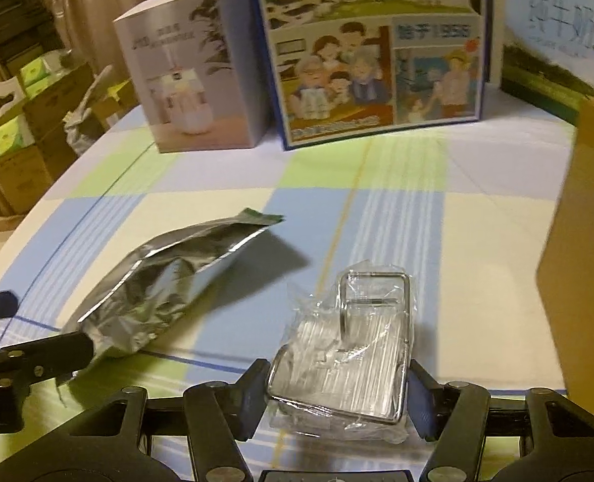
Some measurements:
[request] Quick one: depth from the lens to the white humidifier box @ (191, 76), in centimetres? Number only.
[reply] 35.9
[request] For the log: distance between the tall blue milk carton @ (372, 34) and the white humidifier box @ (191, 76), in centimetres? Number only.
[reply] 18.5
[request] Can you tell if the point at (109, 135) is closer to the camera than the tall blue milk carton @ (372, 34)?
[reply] No.
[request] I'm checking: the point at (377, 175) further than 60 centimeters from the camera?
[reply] No.
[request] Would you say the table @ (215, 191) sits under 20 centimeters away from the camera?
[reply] No.
